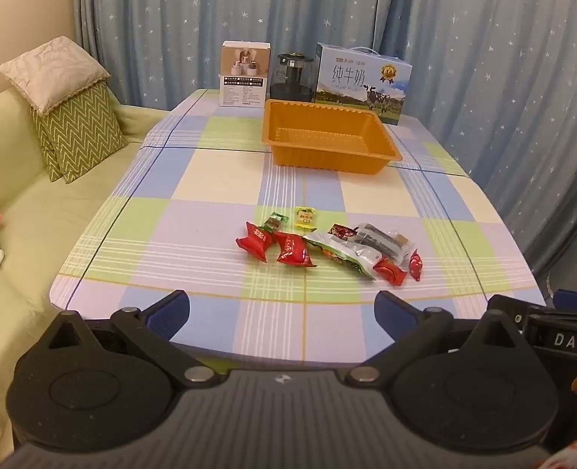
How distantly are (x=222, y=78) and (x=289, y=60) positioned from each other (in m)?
0.193

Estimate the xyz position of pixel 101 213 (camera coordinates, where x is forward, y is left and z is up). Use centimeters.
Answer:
(39.7, 31.0, 3.3)

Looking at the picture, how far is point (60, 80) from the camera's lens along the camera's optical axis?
0.738 meters

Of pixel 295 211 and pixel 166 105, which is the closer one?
pixel 295 211

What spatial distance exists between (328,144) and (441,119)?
0.611 metres

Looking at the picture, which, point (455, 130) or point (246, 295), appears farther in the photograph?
point (455, 130)

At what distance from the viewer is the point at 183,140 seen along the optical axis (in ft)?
1.909

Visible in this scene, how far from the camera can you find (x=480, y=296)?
1.187 feet

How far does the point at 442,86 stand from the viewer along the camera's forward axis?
0.821m

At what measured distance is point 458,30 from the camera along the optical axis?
2.151 ft

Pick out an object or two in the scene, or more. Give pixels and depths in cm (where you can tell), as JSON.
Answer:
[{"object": "dark glass jar", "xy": [292, 77]}, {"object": "orange plastic tray", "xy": [330, 140], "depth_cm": 63.9}, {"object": "blue milk carton", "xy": [360, 85], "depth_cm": 71.5}, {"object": "small white box", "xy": [244, 75], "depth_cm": 69.1}]

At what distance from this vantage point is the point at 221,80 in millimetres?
694

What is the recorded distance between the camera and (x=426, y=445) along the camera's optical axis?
37 millimetres

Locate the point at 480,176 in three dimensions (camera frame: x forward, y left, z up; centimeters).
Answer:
(102.0, -84.5, 24.7)

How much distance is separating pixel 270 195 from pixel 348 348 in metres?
0.283

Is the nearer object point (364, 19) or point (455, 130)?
point (364, 19)

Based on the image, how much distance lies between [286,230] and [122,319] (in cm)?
34.7

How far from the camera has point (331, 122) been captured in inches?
25.34
